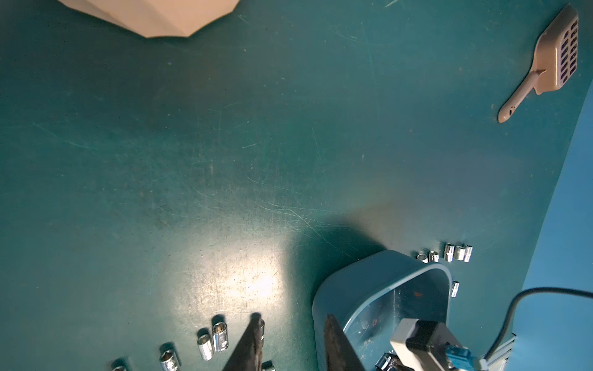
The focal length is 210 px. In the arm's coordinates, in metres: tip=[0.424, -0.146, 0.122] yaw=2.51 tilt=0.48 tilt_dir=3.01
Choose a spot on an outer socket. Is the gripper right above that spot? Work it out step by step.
Outer socket: at (219, 329)
Spot straight below the gripper: (245, 224)
Error right in the image ≈ -0.031 m
Error up in the image ≈ -0.095 m
Image right, in the arm's axes = (cos(yaw), sin(yaw)) = (cos(2.51), sin(2.51)) = (-0.807, 0.590)
Image up, in the arm's axes = (-sin(yaw), cos(yaw)) = (-0.590, -0.807)
Move = error right × image right + error up × image up = -0.031 × (-0.807, 0.590) + (-0.095) × (-0.590, -0.807) = (0.081, 0.058) m
Target = tip + move = (0.424, -0.146) + (0.081, 0.058) = (0.505, -0.088) m
Distance to move = √(0.081² + 0.058²) = 0.100 m
Lined up (within 0.02 m)? 0.100 ≥ 0.02, so no
